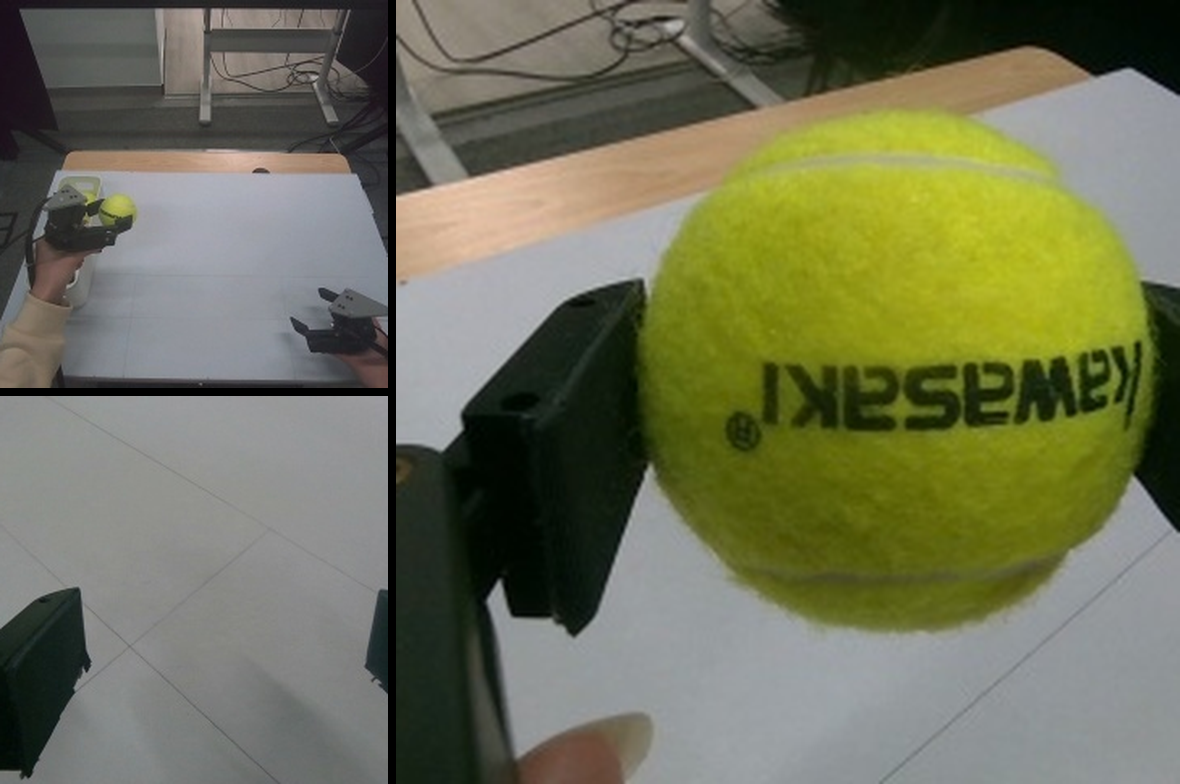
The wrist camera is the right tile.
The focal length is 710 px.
Of the spot at pixel <1073, 608> and the fuzzy yellow-green tennis ball seen at <897, 361>, the more remote from the camera is the spot at pixel <1073, 608>.
Along the camera's viewing axis, the spot at pixel <1041, 384> is 63 millimeters out.
The distance from the camera to the spot at pixel <496, 328> is 337 millimeters.
The camera sees the spot at pixel <916, 344> at a depth of 62 millimeters.
The 3D distance between the fuzzy yellow-green tennis ball seen at <897, 361> and the spot at pixel <824, 374> comes to 6 millimeters.
The straight-line distance between the spot at pixel <1041, 384> and the spot at pixel <659, 240> is 349 millimeters.
The z-distance from the camera to the spot at pixel <659, 240> is 390 millimeters.
